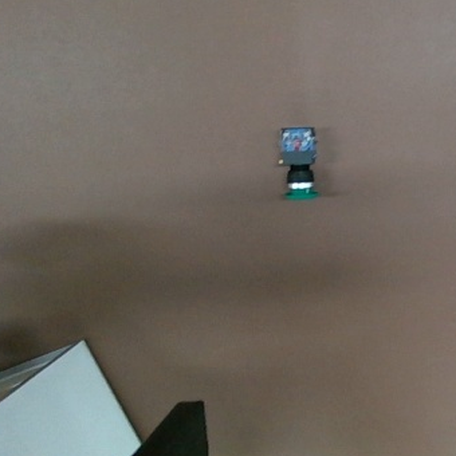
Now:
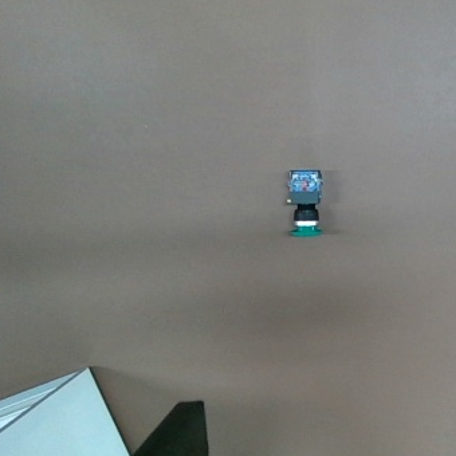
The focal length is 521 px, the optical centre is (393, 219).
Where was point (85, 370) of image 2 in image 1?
[79, 343]
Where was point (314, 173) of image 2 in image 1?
[307, 131]
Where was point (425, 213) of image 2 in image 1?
[428, 172]
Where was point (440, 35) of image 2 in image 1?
out of view
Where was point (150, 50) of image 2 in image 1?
[124, 0]
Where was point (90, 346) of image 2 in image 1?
[81, 318]
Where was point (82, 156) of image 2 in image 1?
[60, 119]
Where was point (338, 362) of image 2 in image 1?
[340, 331]
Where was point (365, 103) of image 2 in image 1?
[360, 53]
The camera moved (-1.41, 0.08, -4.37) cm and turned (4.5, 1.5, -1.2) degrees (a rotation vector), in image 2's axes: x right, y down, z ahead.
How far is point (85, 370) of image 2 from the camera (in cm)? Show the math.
Same point in image 1: (79, 343)
Lens distortion: small
With the camera's turn undone = (79, 343) rotated by (-4.5, -1.5, 1.2) degrees = (50, 383)
Parallax in x = 50 - 85 = -35 px
Pixels from centre = 50 - 393 = -343 px
Depth = (focal length * move right - pixels from centre * move ahead) / parallax = (521 * (-1.41) - (-343) * (-4.37)) / (-35) = (-734.61 - 1498.91) / (-35) = -2233.52 / (-35) = 63.8 cm
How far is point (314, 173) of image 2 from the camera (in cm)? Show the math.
Same point in image 1: (307, 131)
Lens distortion: small
With the camera's turn undone = (307, 131) rotated by (-4.5, -1.5, 1.2) degrees = (295, 170)
Parallax in x = 295 - 314 = -19 px
Pixels from centre = 295 - 393 = -98 px
Depth = (focal length * move right - pixels from centre * move ahead) / parallax = (521 * (-1.41) - (-98) * (-4.37)) / (-19) = (-734.61 - 428.26) / (-19) = -1162.87 / (-19) = 61.2 cm
